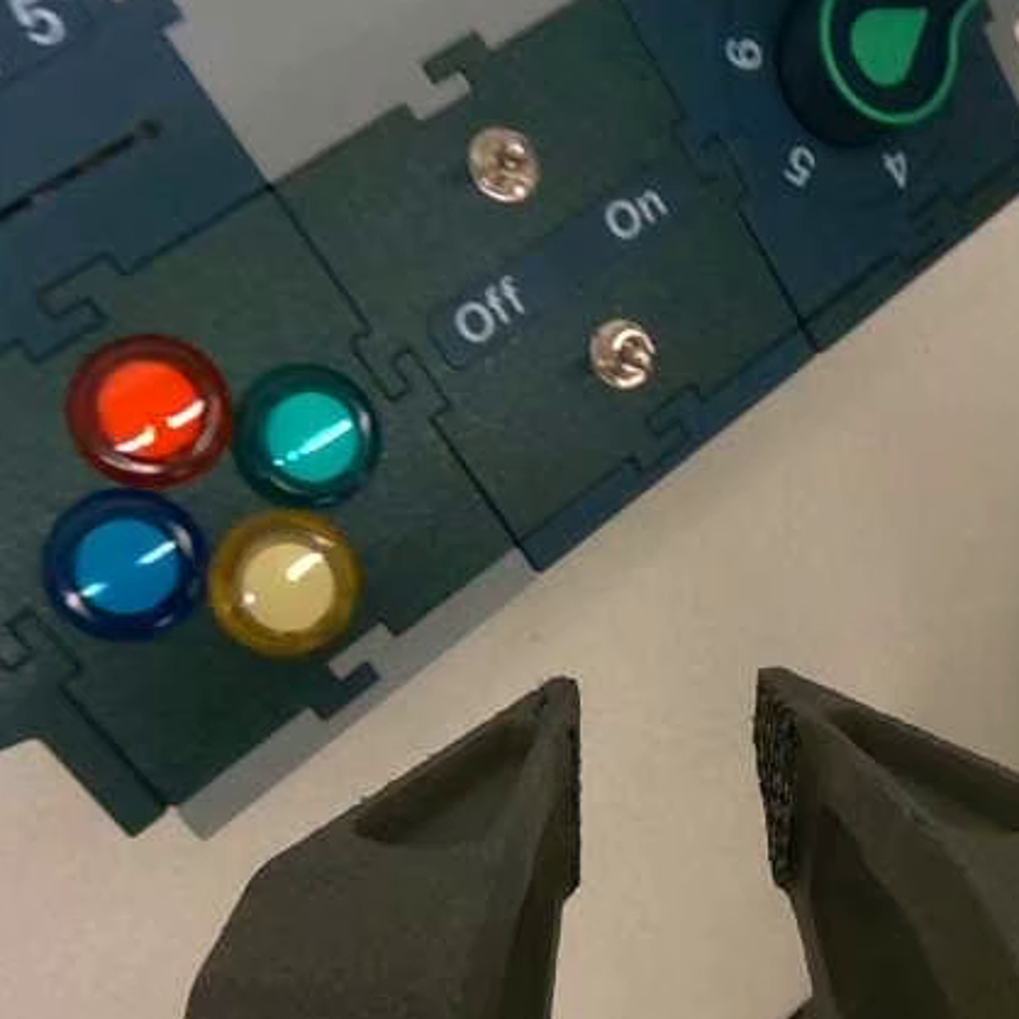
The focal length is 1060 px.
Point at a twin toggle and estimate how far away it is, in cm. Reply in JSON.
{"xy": [500, 166], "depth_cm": 25.2}
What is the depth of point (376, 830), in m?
0.091
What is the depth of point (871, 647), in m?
0.408
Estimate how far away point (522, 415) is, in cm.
26.0
